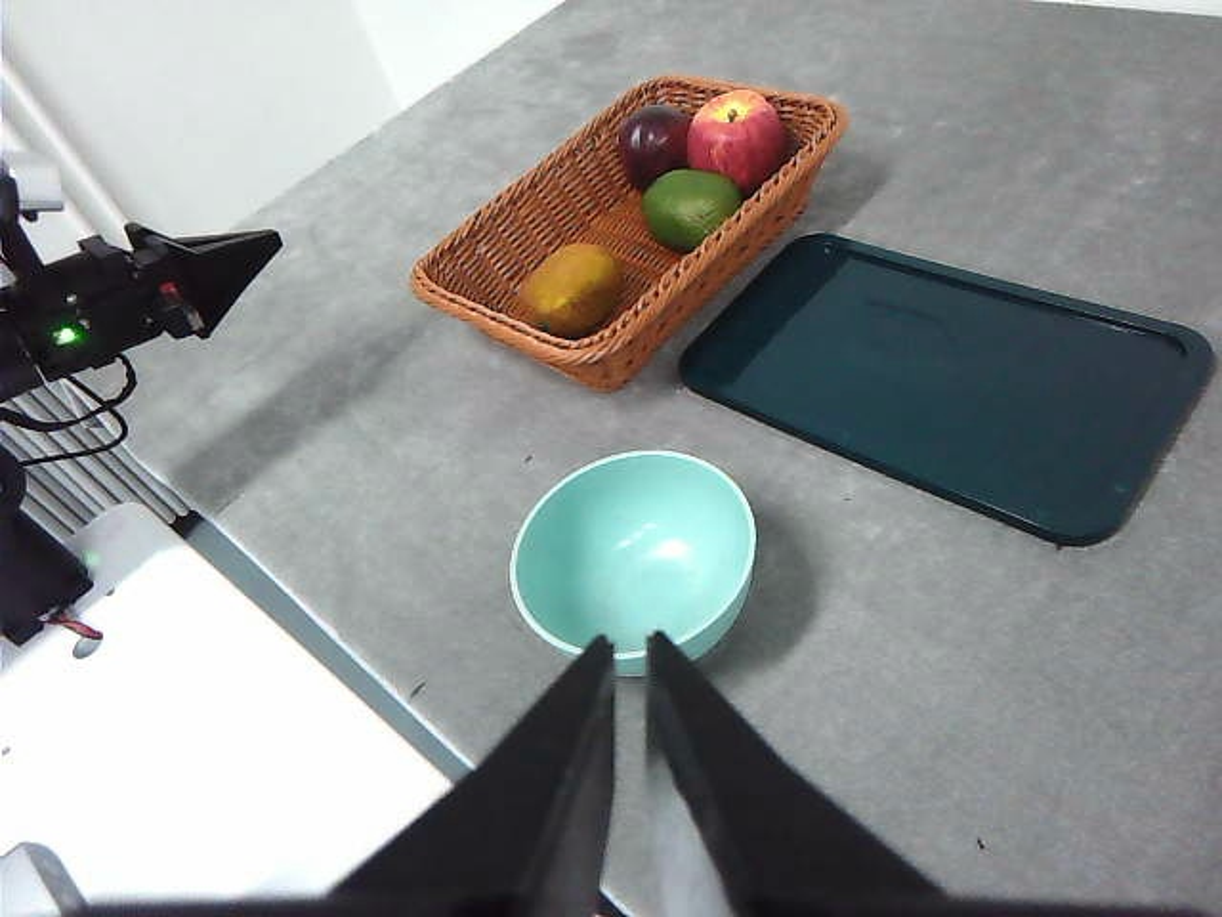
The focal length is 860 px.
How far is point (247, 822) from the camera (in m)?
0.426
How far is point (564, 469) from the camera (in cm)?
52.8
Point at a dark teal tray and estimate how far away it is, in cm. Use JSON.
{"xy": [946, 377], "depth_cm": 49.9}
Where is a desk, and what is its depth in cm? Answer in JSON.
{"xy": [991, 652], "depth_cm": 39.3}
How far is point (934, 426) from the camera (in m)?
0.478
